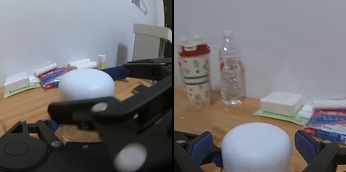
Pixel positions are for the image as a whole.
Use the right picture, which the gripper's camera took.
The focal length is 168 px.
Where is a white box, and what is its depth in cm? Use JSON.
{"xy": [282, 103], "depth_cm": 41.3}
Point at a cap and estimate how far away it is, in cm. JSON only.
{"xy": [255, 151], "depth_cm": 11.4}
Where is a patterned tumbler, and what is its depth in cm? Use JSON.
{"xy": [195, 76], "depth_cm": 42.8}
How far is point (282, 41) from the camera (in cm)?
45.2
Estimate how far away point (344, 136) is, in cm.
28.3
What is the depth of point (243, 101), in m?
0.537
